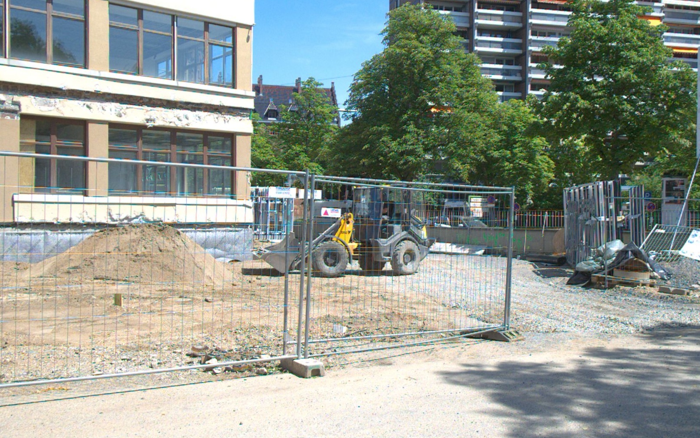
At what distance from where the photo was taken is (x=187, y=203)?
27199mm

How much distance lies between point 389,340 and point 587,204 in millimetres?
12024

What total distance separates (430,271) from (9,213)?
13925mm

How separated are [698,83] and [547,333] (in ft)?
54.1

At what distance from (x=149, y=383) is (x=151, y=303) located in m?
5.95

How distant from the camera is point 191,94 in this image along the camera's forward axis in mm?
27283

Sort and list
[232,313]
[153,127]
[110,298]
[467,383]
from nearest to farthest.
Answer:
[467,383] < [232,313] < [110,298] < [153,127]

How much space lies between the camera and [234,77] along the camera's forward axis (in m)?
28.6

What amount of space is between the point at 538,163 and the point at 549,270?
35.6m

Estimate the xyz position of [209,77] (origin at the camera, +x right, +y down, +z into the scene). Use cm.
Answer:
(-622, -598, 3135)

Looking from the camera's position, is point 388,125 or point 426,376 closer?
point 426,376

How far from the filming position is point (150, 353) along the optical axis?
7937 mm

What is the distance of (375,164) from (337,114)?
9.12 m

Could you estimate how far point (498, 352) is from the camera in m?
8.48

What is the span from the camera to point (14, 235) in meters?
23.5

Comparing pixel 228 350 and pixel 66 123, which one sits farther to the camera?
pixel 66 123

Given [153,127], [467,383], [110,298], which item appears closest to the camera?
[467,383]

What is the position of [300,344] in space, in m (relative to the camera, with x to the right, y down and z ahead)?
(-0.62, 1.50, 8.80)

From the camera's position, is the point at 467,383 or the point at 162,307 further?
the point at 162,307

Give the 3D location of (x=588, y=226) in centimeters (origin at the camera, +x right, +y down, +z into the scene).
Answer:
(654, 19, 1906)

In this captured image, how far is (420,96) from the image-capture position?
4232 cm

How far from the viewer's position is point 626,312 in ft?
40.1

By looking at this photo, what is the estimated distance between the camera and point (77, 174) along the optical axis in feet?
88.0
